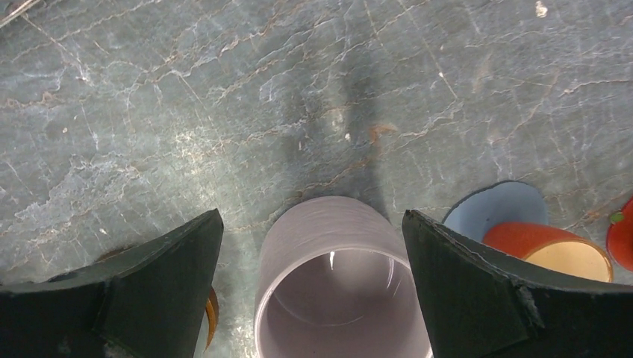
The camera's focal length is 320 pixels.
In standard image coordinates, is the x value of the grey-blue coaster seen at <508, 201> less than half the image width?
no

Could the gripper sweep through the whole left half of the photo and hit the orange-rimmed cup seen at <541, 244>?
no

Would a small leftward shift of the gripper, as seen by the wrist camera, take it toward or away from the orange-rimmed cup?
away from

